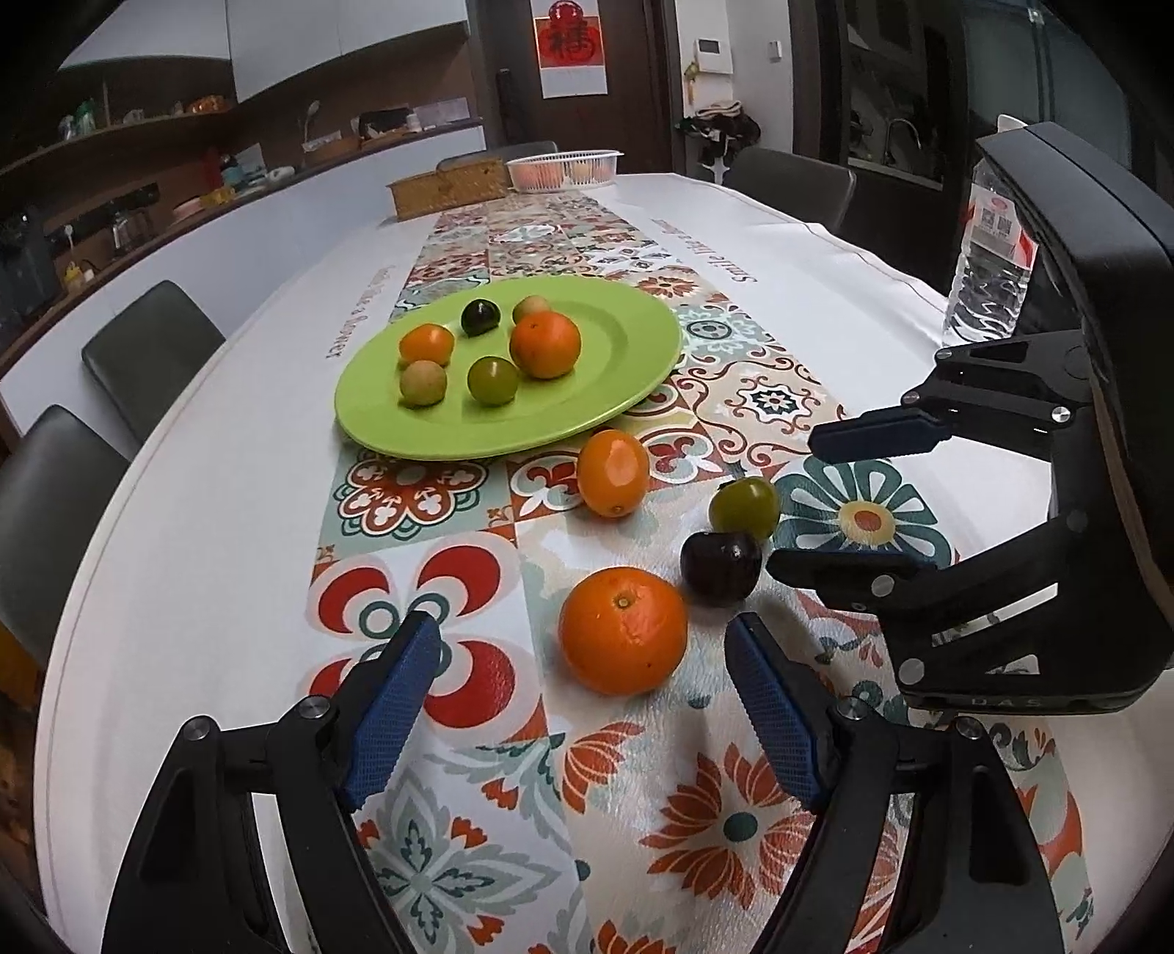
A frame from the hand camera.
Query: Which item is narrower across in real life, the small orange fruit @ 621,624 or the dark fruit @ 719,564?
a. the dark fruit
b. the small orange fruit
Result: a
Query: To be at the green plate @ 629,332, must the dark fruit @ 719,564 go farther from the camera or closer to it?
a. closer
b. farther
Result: b
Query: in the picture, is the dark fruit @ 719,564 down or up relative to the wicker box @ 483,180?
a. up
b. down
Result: b
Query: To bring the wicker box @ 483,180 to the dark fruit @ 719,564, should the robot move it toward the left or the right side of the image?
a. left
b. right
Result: b
